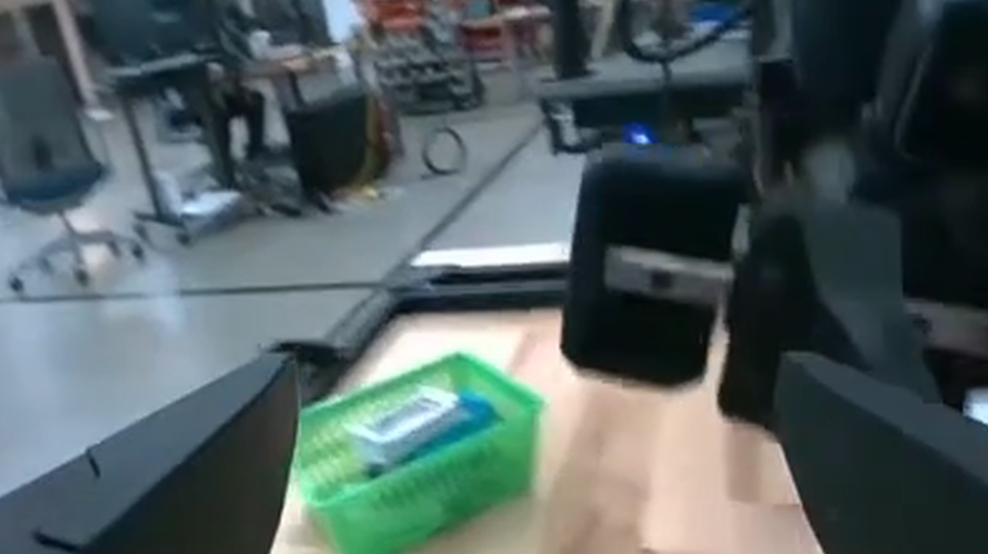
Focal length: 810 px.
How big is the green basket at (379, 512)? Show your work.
Actual size ≈ 15.9 cm
Edges: (310, 505), (532, 394)
Size in the image = sqrt((532 - 310)^2 + (505 - 394)^2) = 248 px
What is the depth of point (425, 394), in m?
0.52
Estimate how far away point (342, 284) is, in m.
3.54
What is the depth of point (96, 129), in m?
4.81
